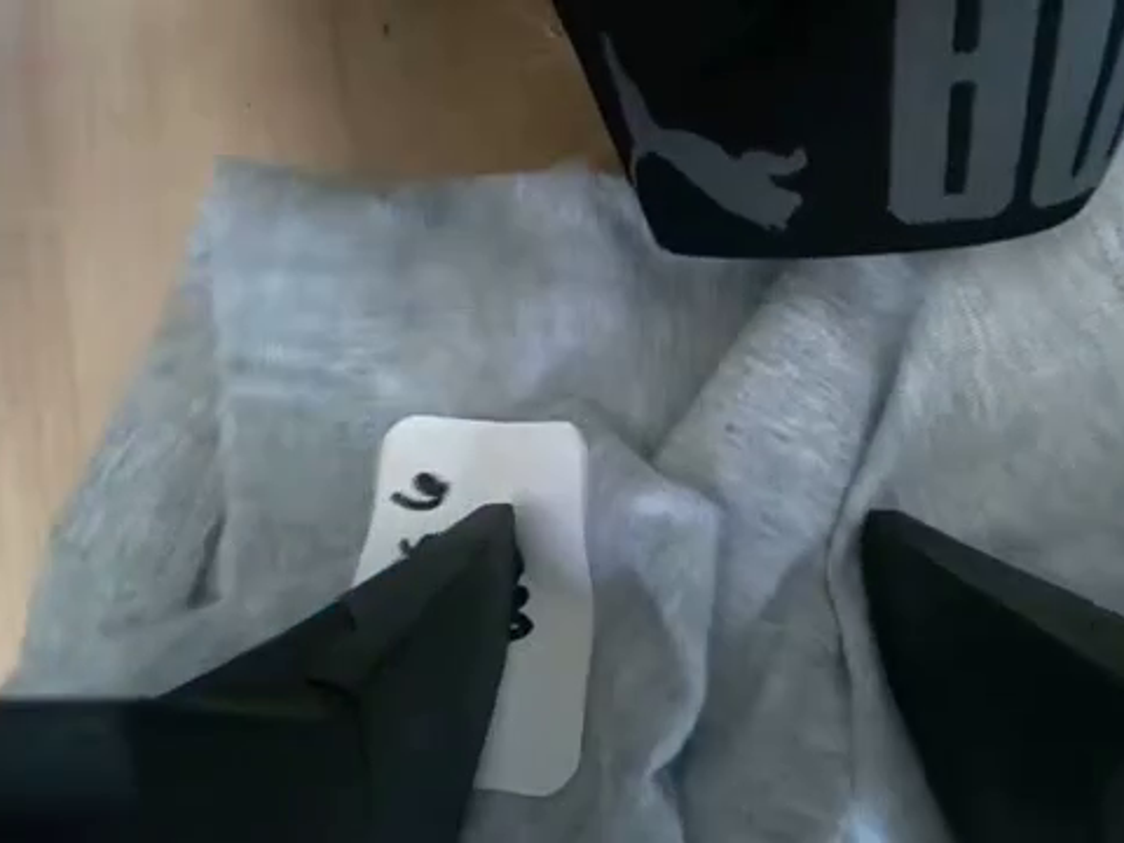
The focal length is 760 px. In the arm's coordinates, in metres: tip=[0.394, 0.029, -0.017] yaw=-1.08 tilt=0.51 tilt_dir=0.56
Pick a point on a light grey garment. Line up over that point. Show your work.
Light grey garment: at (860, 422)
Where the gripper would land: (698, 553)
Offset right in the image ≈ 0.022 m
Offset up in the image ≈ 0.018 m
Image right, in the arm's axes = (cos(yaw), sin(yaw)) = (cos(-1.08), sin(-1.08)) = (0.471, -0.882)
Image up, in the arm's axes = (-sin(yaw), cos(yaw)) = (0.882, 0.471)
Move = offset right × image right + offset up × image up = 0.022 × (0.471, -0.882) + 0.018 × (0.882, 0.471) = (0.026, -0.011) m
Goal = tip + move = (0.394, 0.029) + (0.026, -0.011) = (0.420, 0.018) m
Length of the move = √(0.026² + (-0.011)²) = 0.028 m
Lined up before moving (within 0.02 m)? 0.028 ≥ 0.02, so no
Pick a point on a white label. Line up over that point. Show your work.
White label: at (553, 598)
Where the gripper would land: (698, 553)
Offset right in the image ≈ -0.020 m
Offset up in the image ≈ -0.006 m
Image right, in the arm's axes = (cos(yaw), sin(yaw)) = (cos(-1.08), sin(-1.08)) = (0.471, -0.882)
Image up, in the arm's axes = (-sin(yaw), cos(yaw)) = (0.882, 0.471)
Move = offset right × image right + offset up × image up = -0.020 × (0.471, -0.882) + (-0.006) × (0.882, 0.471) = (-0.015, 0.015) m
Goal = tip + move = (0.394, 0.029) + (-0.015, 0.015) = (0.379, 0.044) m
Length of the move = √((-0.015)² + 0.015²) = 0.021 m
Lined up before moving (within 0.02 m)? 0.021 ≥ 0.02, so no
